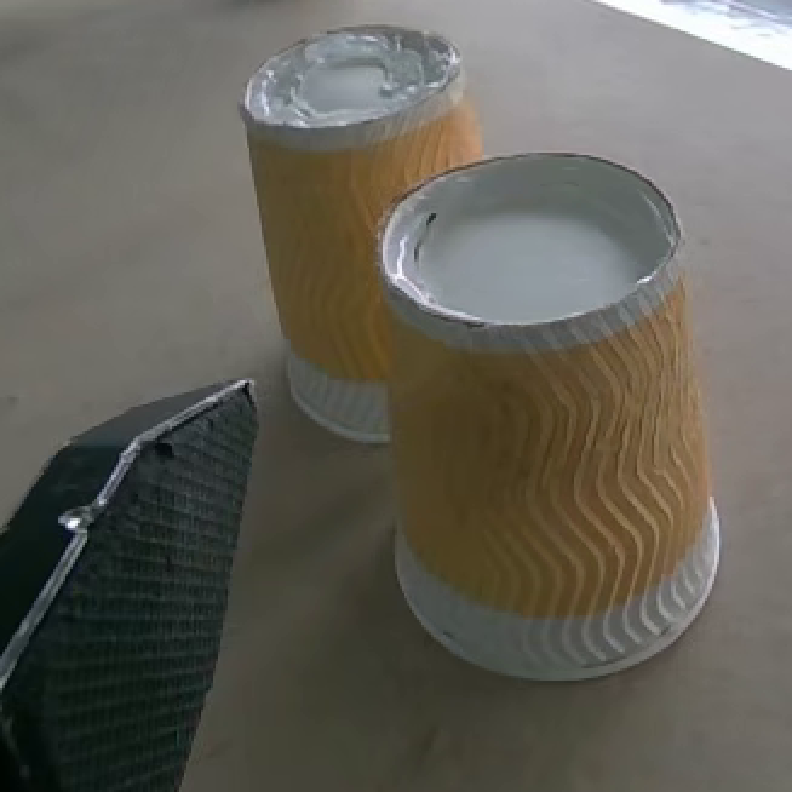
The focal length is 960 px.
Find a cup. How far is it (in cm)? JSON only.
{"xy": [558, 543], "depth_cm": 17.4}
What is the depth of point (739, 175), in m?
0.328
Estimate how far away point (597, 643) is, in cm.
18.9
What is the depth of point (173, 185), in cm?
35.9
